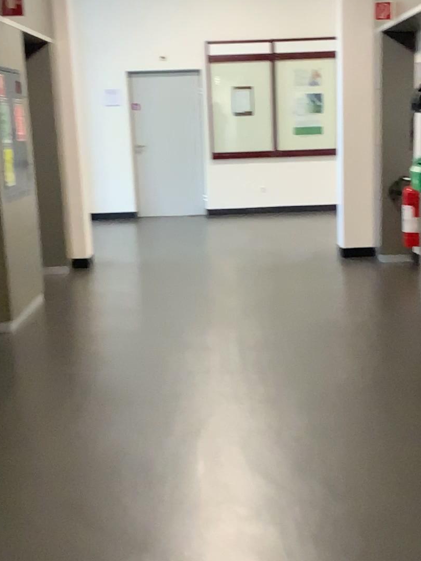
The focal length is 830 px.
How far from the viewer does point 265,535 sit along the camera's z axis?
2848 mm

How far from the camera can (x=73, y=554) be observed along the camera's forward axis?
9.11 ft

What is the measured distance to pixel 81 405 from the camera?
13.8 ft

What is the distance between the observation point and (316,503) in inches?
120

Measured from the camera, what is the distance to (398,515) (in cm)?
294

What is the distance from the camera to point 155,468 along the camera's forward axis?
3.42m

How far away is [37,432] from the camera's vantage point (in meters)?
3.87

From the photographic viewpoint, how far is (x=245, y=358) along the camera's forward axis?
486 centimetres
